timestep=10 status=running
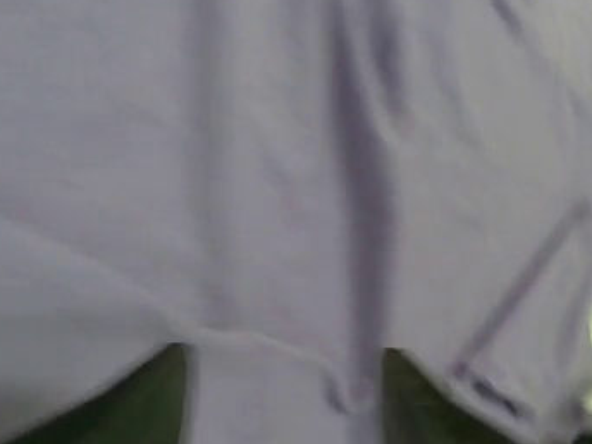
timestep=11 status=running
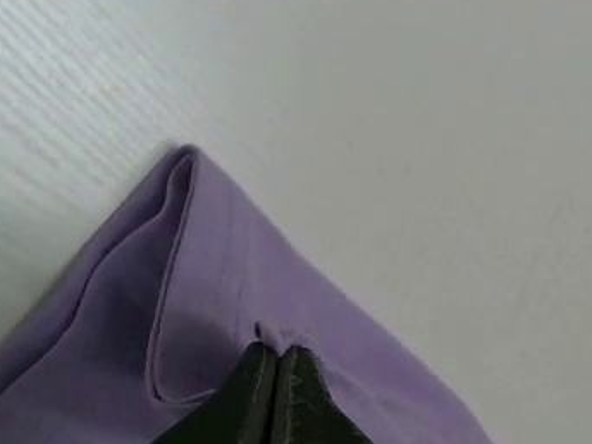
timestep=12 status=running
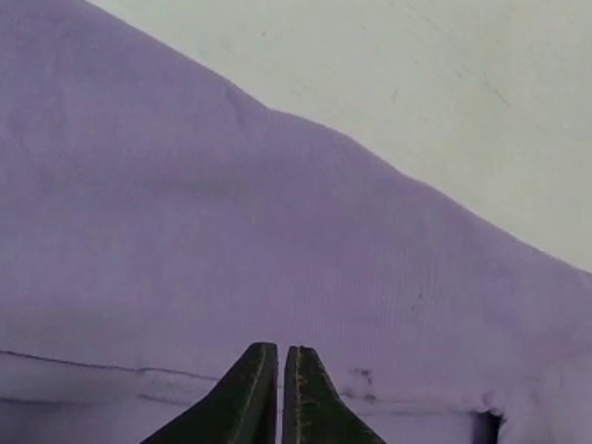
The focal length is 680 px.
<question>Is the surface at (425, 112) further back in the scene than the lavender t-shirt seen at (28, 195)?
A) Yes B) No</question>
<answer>A)</answer>
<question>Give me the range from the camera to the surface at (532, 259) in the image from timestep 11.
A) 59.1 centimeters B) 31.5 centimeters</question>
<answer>B)</answer>
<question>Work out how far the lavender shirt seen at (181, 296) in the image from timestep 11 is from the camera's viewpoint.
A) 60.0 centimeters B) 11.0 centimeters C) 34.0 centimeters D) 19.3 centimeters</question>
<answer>D)</answer>
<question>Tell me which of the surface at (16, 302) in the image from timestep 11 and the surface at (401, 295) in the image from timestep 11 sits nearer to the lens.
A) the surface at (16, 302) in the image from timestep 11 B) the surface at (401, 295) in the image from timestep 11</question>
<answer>A)</answer>
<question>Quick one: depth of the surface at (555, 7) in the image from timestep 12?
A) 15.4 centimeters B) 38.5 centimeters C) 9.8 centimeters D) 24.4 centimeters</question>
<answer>B)</answer>
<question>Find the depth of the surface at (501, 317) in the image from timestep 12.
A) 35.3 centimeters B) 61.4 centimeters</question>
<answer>A)</answer>
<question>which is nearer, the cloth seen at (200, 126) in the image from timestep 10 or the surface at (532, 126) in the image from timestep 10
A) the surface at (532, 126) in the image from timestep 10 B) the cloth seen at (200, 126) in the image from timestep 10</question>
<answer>B)</answer>
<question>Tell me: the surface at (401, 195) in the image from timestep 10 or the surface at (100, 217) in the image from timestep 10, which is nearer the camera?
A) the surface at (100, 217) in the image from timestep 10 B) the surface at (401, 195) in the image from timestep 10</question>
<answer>A)</answer>
